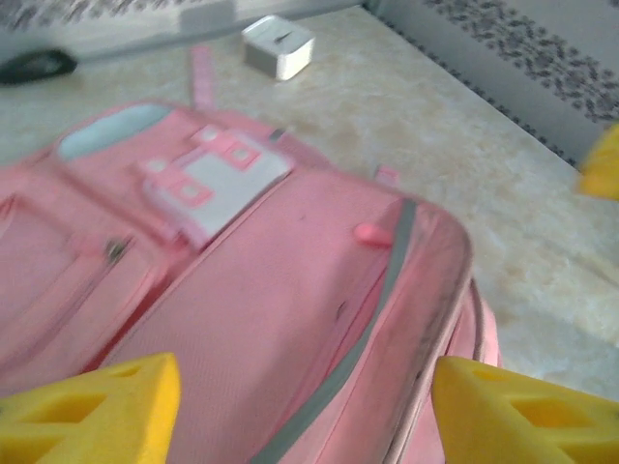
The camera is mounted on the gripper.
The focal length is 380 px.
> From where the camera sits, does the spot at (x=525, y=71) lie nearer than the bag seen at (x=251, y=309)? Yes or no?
no
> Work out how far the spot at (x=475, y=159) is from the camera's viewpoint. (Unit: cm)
The depth is 54.8 cm.
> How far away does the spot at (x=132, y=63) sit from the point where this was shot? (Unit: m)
Roughly 0.508 m from the viewpoint.
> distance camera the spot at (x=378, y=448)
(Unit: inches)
Maybe 6.3 in.
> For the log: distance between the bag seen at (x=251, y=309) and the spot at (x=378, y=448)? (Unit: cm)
roughly 9.4 cm
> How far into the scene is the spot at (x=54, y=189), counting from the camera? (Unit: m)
It's 0.261 m away.
